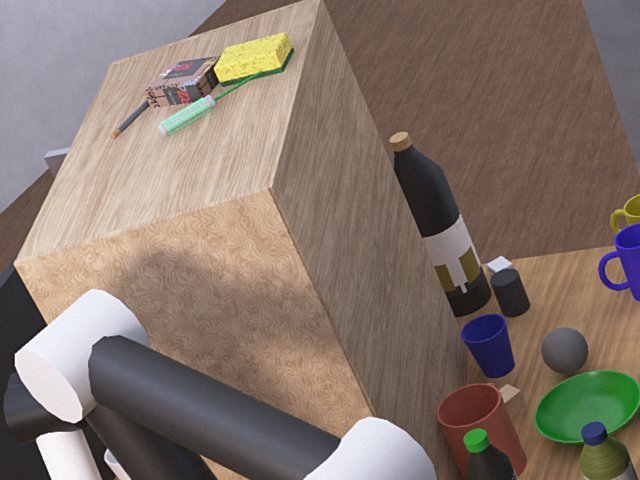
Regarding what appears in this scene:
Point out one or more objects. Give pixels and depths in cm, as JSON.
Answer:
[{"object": "bowl", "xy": [587, 405], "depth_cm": 229.9}, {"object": "mug", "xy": [479, 414], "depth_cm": 227.5}]

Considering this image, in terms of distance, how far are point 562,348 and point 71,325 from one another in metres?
0.86

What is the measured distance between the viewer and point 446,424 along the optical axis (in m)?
2.20

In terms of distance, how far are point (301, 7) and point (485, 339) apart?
22.84 inches

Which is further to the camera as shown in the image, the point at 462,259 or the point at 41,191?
the point at 41,191

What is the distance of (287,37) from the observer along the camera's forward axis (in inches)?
82.83

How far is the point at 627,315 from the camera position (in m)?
2.45

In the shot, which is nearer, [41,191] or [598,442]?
[598,442]

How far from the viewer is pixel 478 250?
458.2cm

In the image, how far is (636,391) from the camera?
225.3 centimetres

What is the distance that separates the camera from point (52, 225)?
6.389 ft

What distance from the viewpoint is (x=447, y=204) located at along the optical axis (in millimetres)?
2533

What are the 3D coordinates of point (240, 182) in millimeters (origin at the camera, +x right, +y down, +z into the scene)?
(-89, -64, 1851)

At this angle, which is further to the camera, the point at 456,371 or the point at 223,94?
the point at 456,371

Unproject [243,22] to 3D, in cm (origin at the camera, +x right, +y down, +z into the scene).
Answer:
(-10.5, -29.8, 227.7)

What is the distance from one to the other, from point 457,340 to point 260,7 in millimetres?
4558

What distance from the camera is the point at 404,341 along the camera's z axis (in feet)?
7.15

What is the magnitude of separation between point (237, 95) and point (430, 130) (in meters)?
3.29
